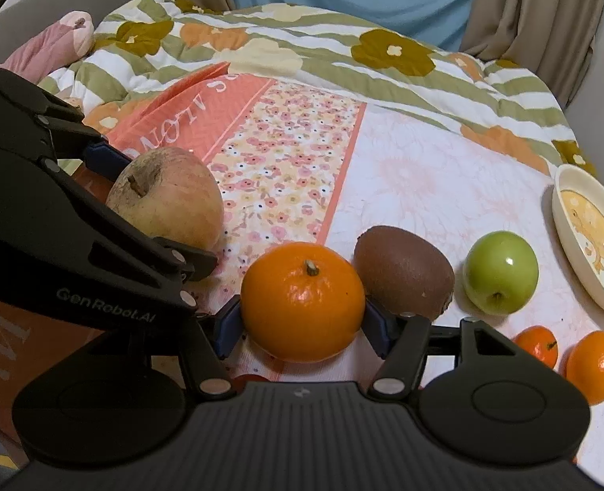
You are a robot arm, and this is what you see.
please estimate depth for point column 529, row 285
A) 26.6 cm
B) 96.0 cm
C) 14.0 cm
D) 50.5 cm
C
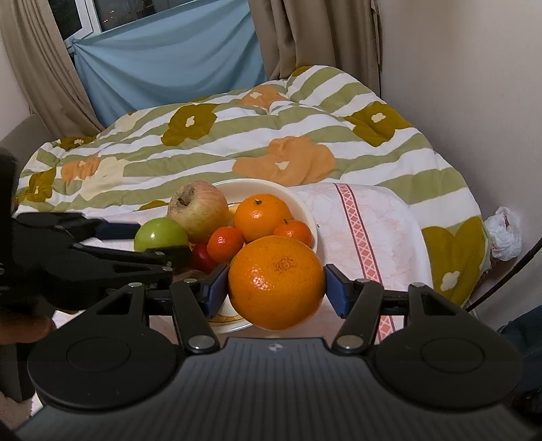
please estimate depth for point column 178, row 43
A) 178.7 cm
B) 45.4 cm
C) 71.7 cm
D) 113.2 cm
D
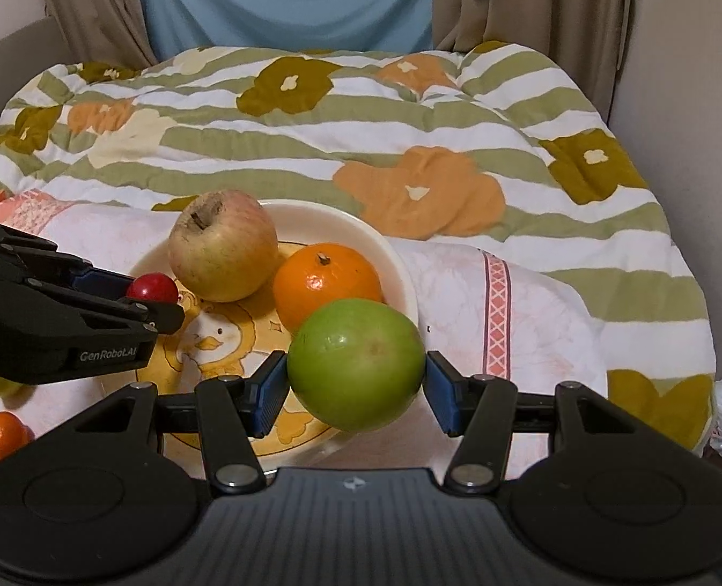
please estimate depth for point column 529, row 157
A) 24.3 cm
B) 39.3 cm
C) 63.4 cm
D) 102.3 cm
C
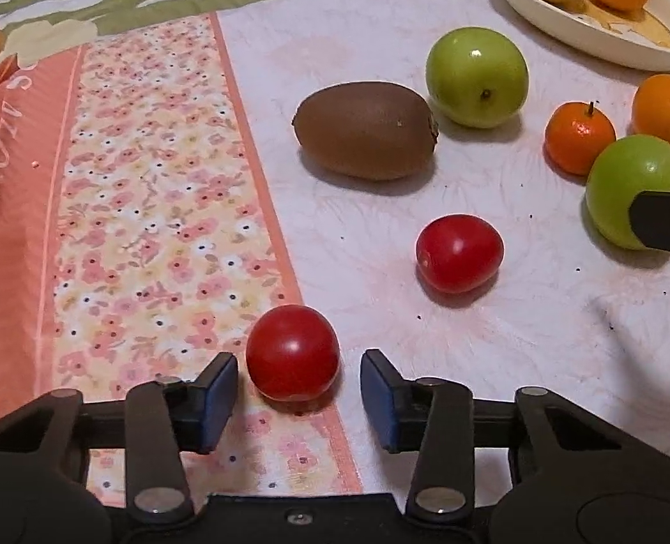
please estimate depth for point column 255, row 513
A) 16.4 cm
B) 10.0 cm
C) 6.1 cm
D) 26.8 cm
C
